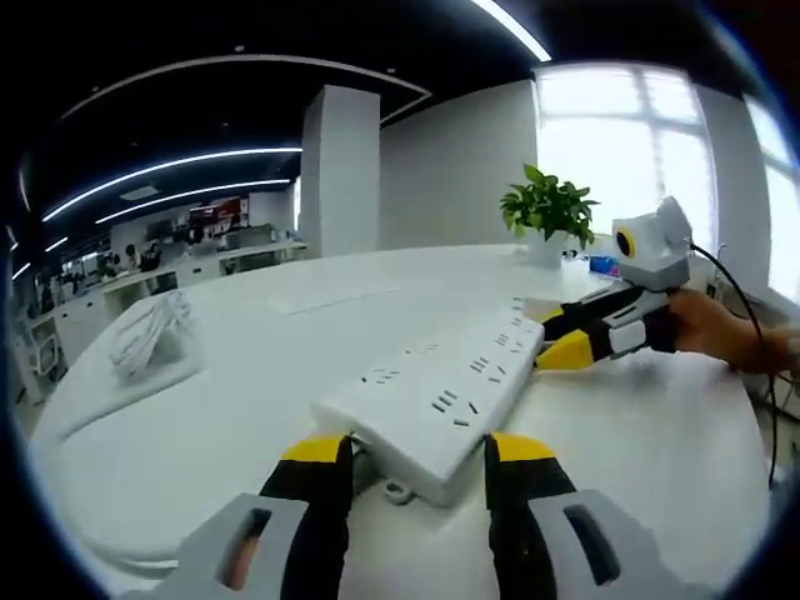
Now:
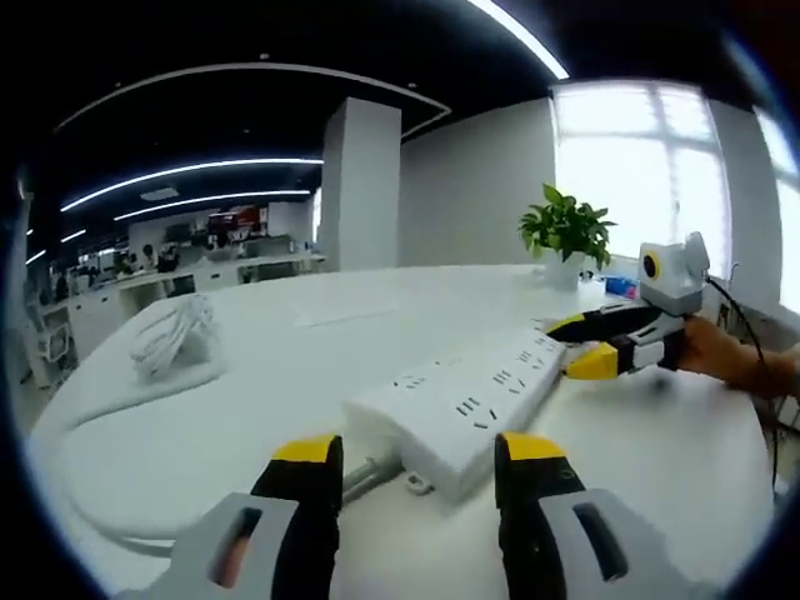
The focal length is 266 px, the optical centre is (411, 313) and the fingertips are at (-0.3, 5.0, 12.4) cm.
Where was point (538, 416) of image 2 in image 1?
[519, 407]
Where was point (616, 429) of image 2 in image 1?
[603, 419]
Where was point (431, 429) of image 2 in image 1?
[405, 431]
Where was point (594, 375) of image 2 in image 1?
[569, 364]
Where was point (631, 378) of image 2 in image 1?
[616, 363]
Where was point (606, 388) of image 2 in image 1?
[589, 375]
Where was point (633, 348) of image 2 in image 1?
[607, 331]
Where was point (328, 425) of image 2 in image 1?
[303, 424]
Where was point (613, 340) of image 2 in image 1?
[586, 326]
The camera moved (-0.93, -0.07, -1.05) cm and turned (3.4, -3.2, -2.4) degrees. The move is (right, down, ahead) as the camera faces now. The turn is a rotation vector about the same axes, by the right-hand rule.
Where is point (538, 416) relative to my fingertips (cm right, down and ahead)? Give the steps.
Same point in image 1: (519, 407)
Lens distortion: too large to triangulate
Depth by eye ≈ 17.2 cm
Right of the camera ≈ 9.5 cm
Down from the camera ≈ 7.8 cm
Offset = (right, down, depth) - fingertips = (9.5, 7.8, 17.2) - (-0.3, 5.0, 12.4) = (9.8, 2.8, 4.8) cm
Between the fingers? no
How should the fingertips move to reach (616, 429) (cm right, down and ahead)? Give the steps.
Same point in image 1: (603, 419)
Lens distortion: too large to triangulate
Depth by eye ≈ 14.1 cm
Right of the camera ≈ 15.5 cm
Down from the camera ≈ 8.8 cm
Offset = (right, down, depth) - fingertips = (15.5, 8.8, 14.1) - (-0.3, 5.0, 12.4) = (15.8, 3.8, 1.7) cm
Between the fingers? no
